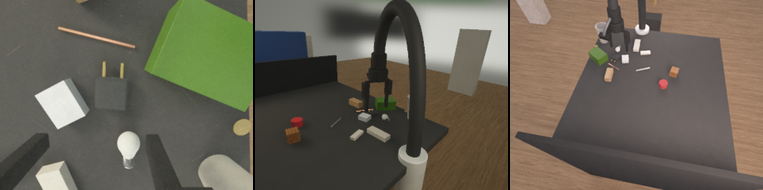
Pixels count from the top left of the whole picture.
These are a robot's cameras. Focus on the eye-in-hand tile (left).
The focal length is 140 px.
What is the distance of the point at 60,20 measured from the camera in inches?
5.87

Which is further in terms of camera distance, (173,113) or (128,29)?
(173,113)

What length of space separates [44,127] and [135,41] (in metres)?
0.151

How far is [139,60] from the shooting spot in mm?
159

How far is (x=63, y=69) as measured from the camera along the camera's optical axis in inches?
6.35

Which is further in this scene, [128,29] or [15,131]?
[15,131]

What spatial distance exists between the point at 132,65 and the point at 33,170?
193 millimetres

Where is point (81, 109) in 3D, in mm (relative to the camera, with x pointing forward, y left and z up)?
(154, 48, -15)

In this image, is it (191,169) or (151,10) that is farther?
(191,169)

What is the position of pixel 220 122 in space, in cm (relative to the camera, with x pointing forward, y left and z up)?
(17.8, -11.7, -3.4)

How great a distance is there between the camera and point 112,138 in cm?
18.3

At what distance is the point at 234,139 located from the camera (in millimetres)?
184

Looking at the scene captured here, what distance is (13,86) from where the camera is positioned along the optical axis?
16.6 cm

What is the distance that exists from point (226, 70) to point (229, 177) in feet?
0.382

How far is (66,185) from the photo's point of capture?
18.1 cm

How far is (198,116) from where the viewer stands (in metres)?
0.176

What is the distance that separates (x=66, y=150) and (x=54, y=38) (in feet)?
0.448
